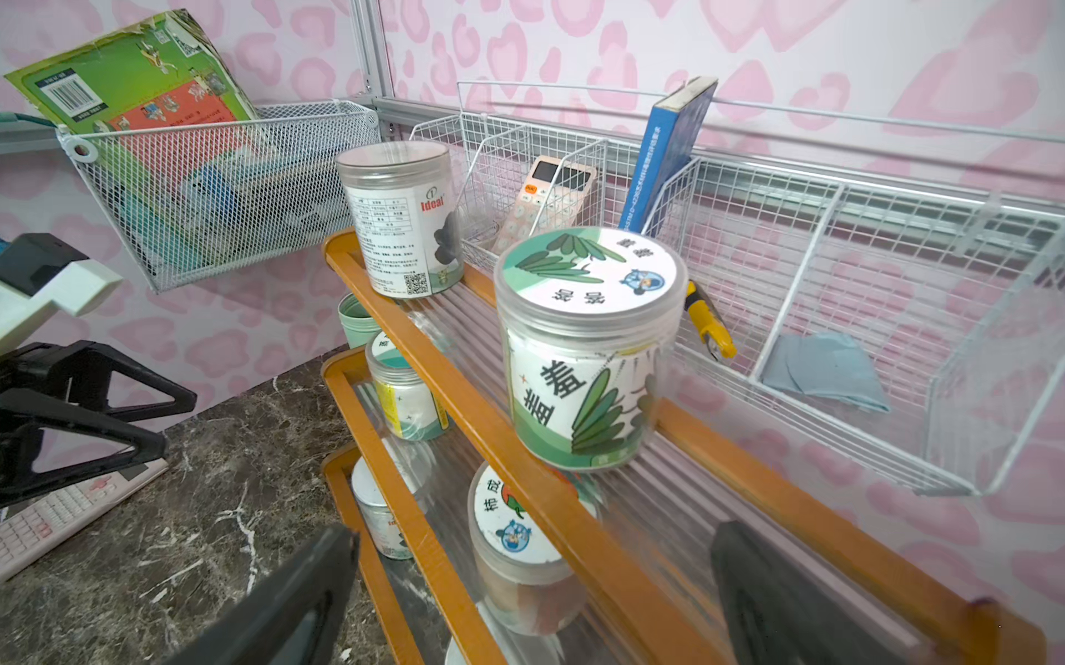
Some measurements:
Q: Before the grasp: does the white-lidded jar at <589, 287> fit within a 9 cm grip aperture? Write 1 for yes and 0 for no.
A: 1
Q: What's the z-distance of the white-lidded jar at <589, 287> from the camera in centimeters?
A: 15.1
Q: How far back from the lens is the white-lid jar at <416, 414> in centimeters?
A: 35.6
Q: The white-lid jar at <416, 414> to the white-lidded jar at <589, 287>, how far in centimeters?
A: 25.9
